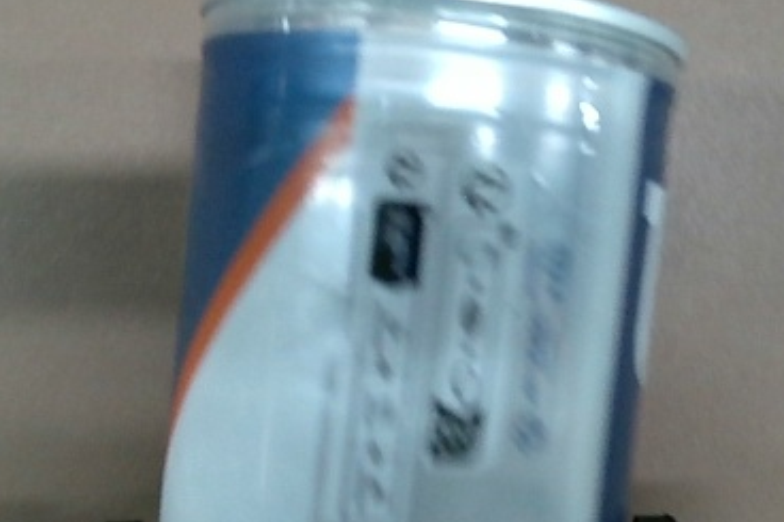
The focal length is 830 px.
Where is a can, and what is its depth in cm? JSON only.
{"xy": [418, 356], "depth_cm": 10.1}
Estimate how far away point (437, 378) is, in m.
0.102
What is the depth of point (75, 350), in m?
0.168
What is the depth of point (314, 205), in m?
0.100
